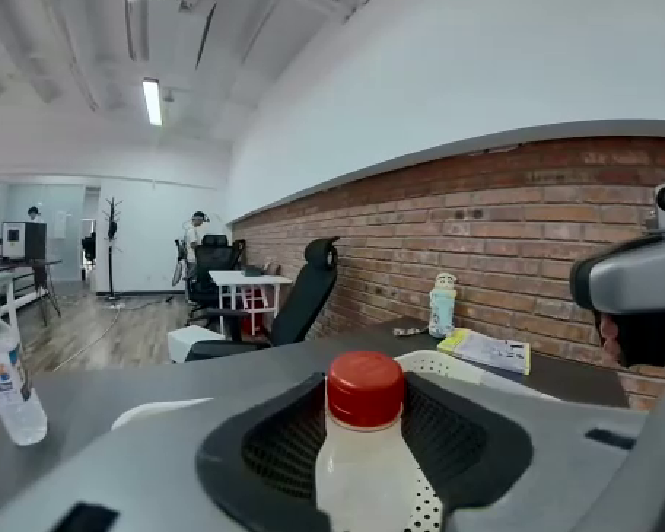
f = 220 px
* **the point at (289, 289) distance from lens:** 6.3 feet
* **range the point at (460, 308) to the point at (225, 137):** 16.6 feet
* **d(the point at (171, 321), the point at (180, 182)):** 9.1 feet
* **nearest to cam (the point at (541, 124)|the point at (328, 150)):** The point at (541, 124)
* **the point at (180, 182) camera range:** 12.5 feet
